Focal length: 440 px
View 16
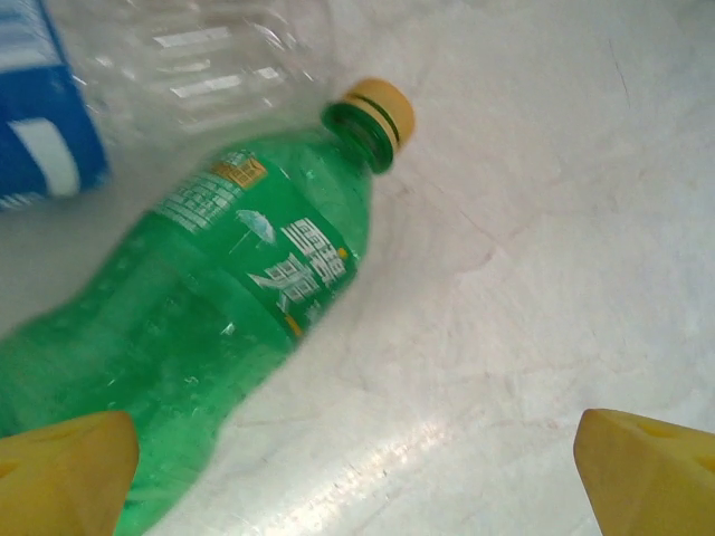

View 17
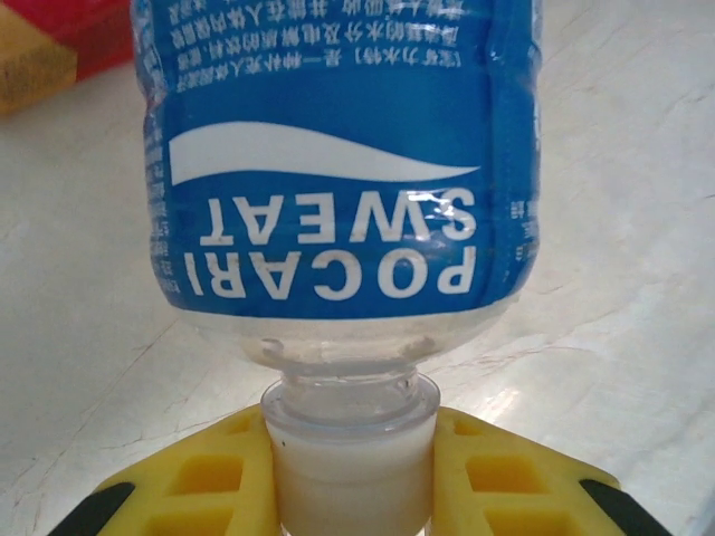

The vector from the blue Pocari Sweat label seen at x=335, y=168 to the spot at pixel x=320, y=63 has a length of 1.1 cm.
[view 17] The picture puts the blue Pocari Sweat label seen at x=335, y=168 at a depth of 4.8 cm.
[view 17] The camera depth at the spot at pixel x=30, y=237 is 19.6 cm.
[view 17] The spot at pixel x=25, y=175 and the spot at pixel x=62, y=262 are 4.5 cm apart.
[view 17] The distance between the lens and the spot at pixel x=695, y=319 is 27.2 cm.
